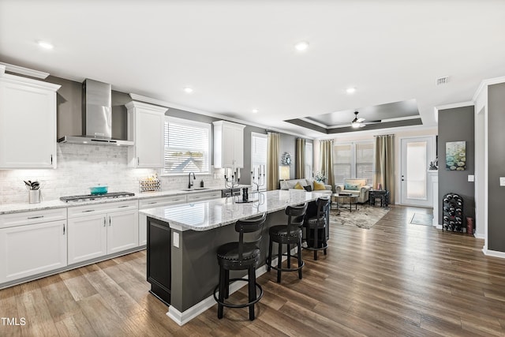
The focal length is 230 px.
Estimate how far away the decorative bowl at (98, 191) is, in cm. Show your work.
Opposite edges: (89, 190), (108, 189)
Physical span ≈ 29.9 cm
Span in pixels = √((108 − 89)² + (190 − 189)²) = 19 px
Depth = focal length × physical span / span in pixels = 230 × 29.9 / 19 = 361.9 cm
